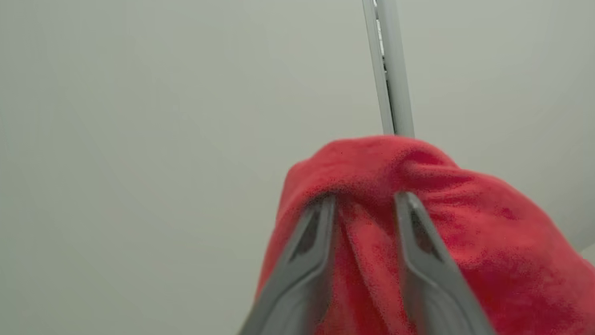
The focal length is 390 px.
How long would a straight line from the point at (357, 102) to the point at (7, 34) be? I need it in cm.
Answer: around 50 cm
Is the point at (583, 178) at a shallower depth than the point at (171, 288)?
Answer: nope
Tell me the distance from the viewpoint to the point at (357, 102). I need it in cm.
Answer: around 74 cm
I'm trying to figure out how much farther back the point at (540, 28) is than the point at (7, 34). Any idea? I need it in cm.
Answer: around 36 cm
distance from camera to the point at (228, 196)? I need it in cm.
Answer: around 66 cm
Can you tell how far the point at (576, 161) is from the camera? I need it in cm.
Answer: around 100 cm
